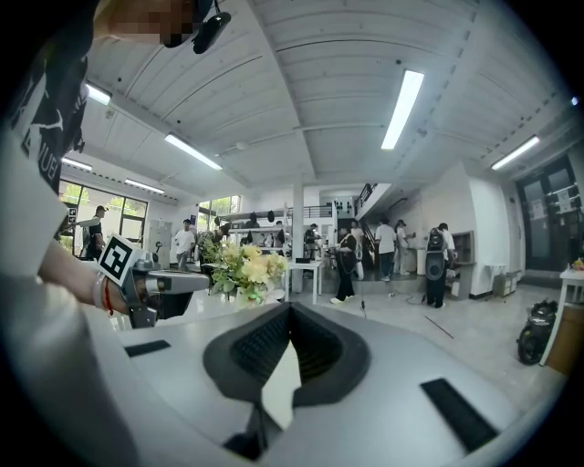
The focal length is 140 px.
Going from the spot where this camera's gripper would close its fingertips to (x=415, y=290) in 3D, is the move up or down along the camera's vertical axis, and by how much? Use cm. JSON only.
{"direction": "down", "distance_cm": 130.0}

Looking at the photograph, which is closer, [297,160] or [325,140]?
[325,140]

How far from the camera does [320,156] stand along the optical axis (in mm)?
2703

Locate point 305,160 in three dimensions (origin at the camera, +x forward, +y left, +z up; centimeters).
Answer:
(261.8, -22.3, 151.9)

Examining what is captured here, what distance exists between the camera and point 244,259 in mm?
333

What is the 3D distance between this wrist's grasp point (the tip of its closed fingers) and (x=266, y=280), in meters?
0.242

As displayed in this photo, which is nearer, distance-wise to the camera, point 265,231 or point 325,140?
point 325,140

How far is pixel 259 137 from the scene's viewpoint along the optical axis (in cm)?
213.9

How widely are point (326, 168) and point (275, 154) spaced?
1.293 metres

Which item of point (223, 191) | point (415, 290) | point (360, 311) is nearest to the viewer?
point (360, 311)

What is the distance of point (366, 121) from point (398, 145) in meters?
0.952

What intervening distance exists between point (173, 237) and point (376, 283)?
7.223 meters

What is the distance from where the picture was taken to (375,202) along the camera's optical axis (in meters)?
4.534

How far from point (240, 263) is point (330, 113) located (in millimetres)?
2381

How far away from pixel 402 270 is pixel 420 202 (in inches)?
83.95

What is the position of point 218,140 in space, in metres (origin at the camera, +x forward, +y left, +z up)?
(2.111, 1.441, 1.785)

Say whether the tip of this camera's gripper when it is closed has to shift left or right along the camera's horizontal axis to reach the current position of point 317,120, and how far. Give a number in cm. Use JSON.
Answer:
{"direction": "right", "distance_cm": 36.4}

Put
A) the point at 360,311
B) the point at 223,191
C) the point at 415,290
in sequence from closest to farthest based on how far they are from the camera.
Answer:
the point at 360,311
the point at 415,290
the point at 223,191

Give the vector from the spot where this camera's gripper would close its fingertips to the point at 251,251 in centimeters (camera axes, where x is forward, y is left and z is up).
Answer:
(24.9, 10.8, 0.8)

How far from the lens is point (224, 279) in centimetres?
29.0

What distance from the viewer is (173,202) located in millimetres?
4629

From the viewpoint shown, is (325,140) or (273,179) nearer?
(325,140)

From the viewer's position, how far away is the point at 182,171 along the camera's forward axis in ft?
9.626

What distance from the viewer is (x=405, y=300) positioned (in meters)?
2.211

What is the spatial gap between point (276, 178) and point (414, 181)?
12.510 feet

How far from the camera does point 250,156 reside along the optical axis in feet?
8.855

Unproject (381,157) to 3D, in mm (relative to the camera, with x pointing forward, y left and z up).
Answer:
(2456, -1905, 1687)
